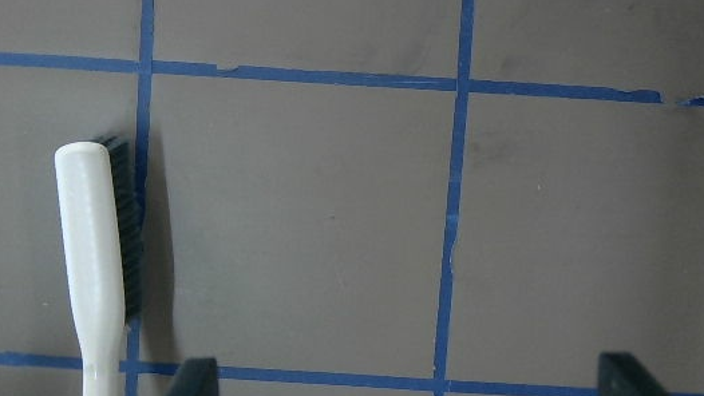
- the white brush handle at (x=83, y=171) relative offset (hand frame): 20.4cm left, 1.4cm up and 27.2cm forward
